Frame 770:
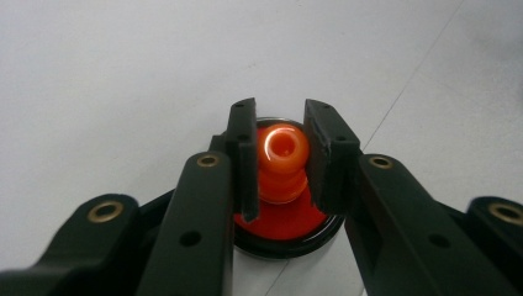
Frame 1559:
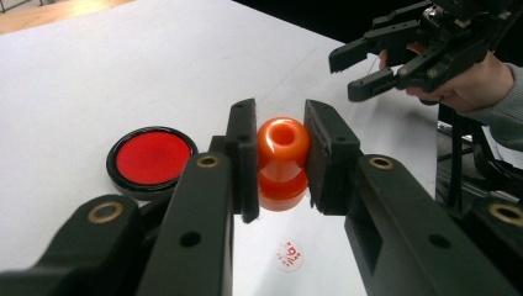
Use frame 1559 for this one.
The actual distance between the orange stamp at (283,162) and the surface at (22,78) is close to 12 inches.
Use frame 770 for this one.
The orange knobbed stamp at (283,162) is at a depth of 4 inches.
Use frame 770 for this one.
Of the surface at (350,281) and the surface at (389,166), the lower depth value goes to the surface at (389,166).
